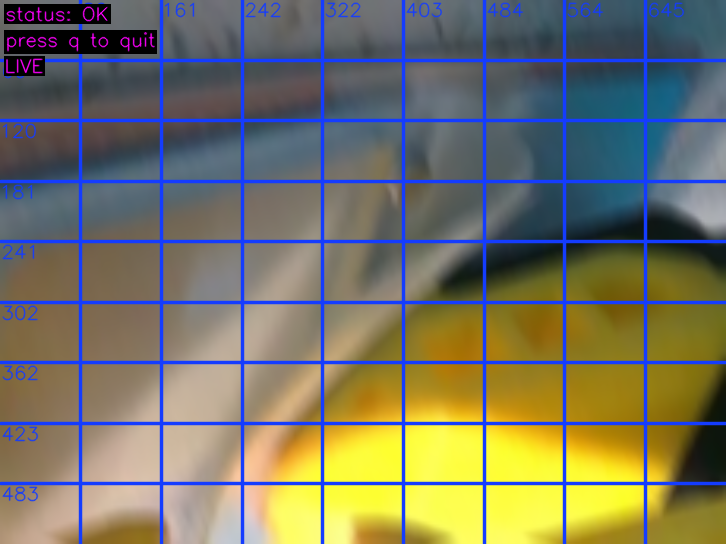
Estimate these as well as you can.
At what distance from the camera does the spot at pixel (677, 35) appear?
The depth is 18.6 cm.
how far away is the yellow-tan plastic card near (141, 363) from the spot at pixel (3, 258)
2.3 cm or so.
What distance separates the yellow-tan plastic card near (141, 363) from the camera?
It's roughly 9.8 cm from the lens.
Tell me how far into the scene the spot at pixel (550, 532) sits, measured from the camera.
Somewhere near 14.2 cm.
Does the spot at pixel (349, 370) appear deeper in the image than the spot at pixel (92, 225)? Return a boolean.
True
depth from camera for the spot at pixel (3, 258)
It's roughly 7.9 cm from the lens.
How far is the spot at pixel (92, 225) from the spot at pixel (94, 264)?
Around 0.4 cm, point to point.
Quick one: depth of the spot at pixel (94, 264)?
Approximately 8.7 cm.
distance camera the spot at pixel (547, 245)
Depth: 14.9 cm.
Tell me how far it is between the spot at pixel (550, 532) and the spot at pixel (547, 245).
I'd say 3.9 cm.
